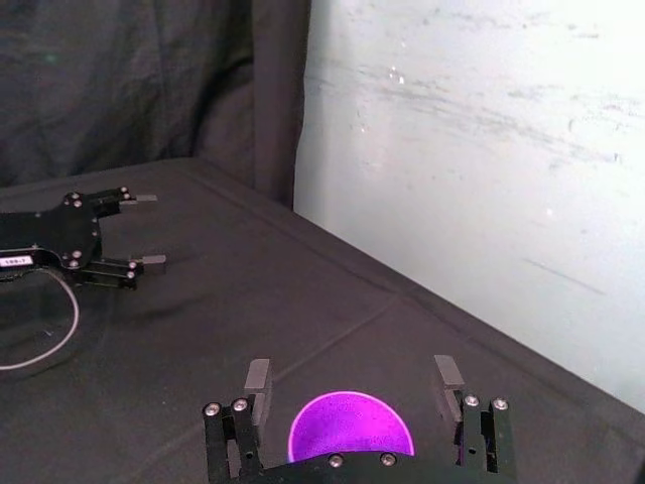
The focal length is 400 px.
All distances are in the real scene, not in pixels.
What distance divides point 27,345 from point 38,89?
464 mm

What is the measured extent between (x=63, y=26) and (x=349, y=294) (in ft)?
1.96

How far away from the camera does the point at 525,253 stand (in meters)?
0.64

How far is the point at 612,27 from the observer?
474 millimetres

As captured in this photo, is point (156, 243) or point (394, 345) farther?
point (156, 243)

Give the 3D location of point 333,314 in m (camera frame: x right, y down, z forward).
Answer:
(0.007, 0.071, 0.429)

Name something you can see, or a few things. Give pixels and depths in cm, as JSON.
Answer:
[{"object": "purple cup", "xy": [351, 429], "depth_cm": 25.0}]

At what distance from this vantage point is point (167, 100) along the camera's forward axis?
73.0 centimetres

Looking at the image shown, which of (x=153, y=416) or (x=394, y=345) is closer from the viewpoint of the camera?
(x=153, y=416)

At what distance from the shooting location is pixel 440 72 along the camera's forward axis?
66.0 cm

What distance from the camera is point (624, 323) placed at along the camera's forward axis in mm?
556

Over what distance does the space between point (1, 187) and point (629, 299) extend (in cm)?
98.1

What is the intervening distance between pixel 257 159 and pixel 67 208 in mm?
558

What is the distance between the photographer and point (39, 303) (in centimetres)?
41.0

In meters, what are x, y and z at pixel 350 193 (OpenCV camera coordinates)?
(0.055, -0.127, 0.916)

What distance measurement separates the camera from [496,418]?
0.14 meters

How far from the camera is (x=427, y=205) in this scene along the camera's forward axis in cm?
75.9

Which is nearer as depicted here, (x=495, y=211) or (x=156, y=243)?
(x=156, y=243)
